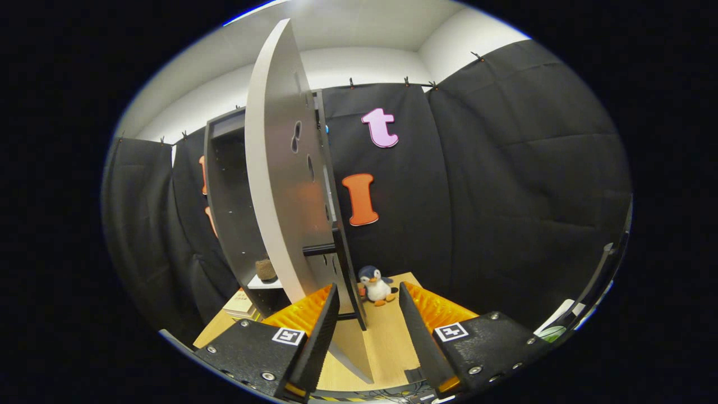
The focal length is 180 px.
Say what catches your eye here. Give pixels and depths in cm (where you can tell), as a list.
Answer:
- shoe cabinet [224,185]: 46.1 cm
- white shelf [260,285]: 45.7 cm
- wooden table [387,336]: 49.5 cm
- black handle [318,249]
- plush penguin [376,285]: 71.7 cm

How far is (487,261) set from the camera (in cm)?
78.7

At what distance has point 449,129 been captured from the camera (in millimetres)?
869

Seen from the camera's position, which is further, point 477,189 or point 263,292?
point 477,189

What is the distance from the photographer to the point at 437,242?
3.348 feet

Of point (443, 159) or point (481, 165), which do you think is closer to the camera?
point (481, 165)

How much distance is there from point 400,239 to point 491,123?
2.838 feet

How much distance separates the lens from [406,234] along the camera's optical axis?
1.02 m

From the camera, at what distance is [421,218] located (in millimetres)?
1002

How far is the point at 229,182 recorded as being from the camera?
0.49m

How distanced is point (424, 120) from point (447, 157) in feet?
0.95

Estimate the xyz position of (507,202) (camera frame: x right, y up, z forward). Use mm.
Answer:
(648, 34, 652)

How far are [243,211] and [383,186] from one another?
70.4 centimetres

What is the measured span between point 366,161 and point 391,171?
152 millimetres

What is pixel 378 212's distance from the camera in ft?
3.29

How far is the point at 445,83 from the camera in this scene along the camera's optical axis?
2.484 feet

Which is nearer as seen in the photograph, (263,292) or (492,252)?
(263,292)

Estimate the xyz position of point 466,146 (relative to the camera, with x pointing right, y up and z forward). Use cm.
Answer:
(53.1, 37.6, 79.8)
